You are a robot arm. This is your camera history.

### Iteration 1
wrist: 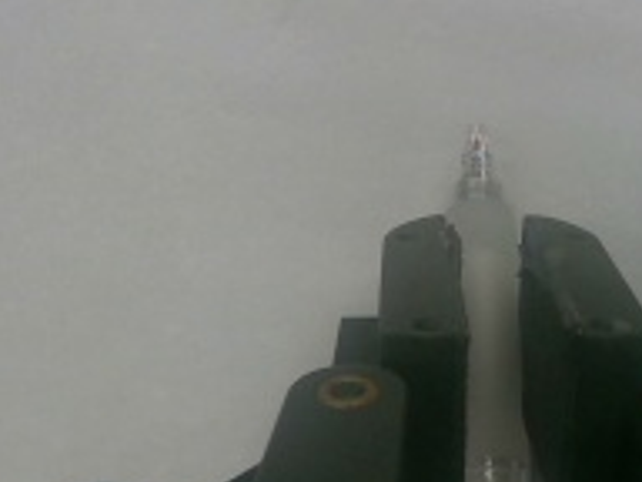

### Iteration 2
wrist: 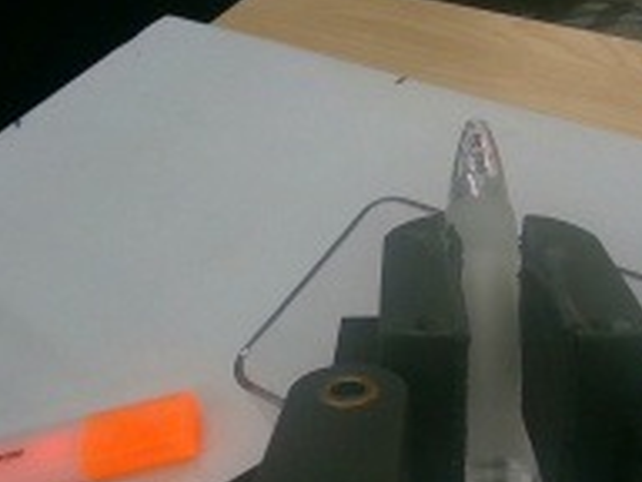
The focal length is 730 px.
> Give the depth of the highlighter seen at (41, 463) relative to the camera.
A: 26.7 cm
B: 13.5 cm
A: 26.7 cm
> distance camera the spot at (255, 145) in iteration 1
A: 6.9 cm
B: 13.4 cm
B: 13.4 cm
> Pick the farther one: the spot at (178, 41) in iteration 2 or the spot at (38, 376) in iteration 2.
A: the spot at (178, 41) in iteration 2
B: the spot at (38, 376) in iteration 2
A: the spot at (178, 41) in iteration 2
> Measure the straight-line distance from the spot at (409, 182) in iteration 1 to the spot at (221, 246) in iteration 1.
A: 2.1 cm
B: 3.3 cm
B: 3.3 cm
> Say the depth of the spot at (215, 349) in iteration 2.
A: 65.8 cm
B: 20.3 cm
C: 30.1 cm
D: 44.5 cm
C: 30.1 cm
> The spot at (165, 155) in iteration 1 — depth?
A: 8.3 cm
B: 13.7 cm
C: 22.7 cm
B: 13.7 cm
